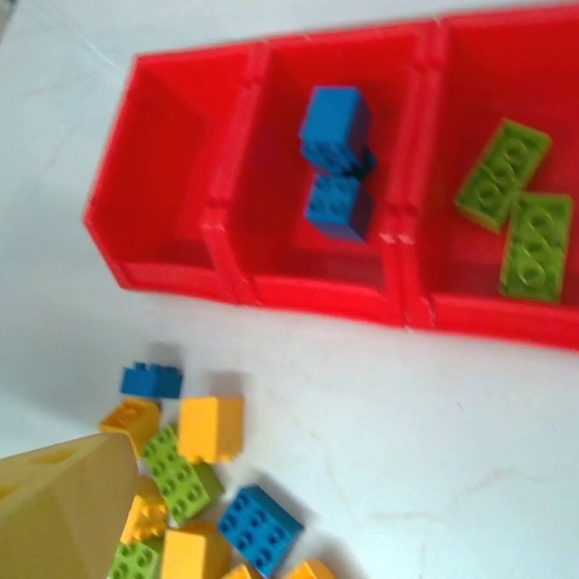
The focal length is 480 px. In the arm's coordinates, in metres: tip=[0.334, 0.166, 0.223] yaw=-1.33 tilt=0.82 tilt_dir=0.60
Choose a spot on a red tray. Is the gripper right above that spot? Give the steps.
Red tray: pixel (334, 296)
Spot straight below the gripper: (481, 440)
Error right in the image ≈ -0.079 m
Error up in the image ≈ 0.085 m
Image right, in the arm's axes = (cos(yaw), sin(yaw)) = (cos(-1.33), sin(-1.33)) = (0.238, -0.971)
Image up, in the arm's axes = (-sin(yaw), cos(yaw)) = (0.971, 0.238)
Move = error right × image right + error up × image up = -0.079 × (0.238, -0.971) + 0.085 × (0.971, 0.238) = (0.064, 0.097) m
Goal = tip + move = (0.334, 0.166) + (0.064, 0.097) = (0.398, 0.263) m
Distance to move = √(0.064² + 0.097²) = 0.116 m
Lined up (within 0.02 m)? 0.116 ≥ 0.02, so no
